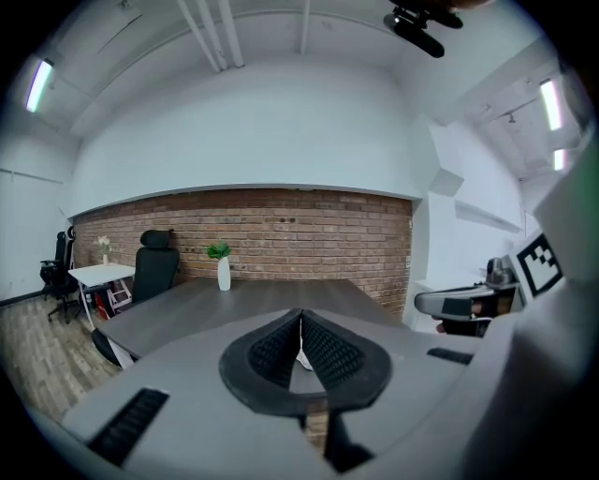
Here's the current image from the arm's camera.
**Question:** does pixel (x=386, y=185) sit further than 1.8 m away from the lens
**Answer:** no

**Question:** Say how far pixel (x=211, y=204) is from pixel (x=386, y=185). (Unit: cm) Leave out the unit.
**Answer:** 134.0

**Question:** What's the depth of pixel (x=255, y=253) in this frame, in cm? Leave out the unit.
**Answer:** 101.0

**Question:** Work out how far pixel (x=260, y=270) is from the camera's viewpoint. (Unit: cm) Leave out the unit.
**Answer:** 101.4

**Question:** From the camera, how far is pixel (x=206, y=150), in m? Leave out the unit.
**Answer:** 0.830

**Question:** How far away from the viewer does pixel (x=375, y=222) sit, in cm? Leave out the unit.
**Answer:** 106.3

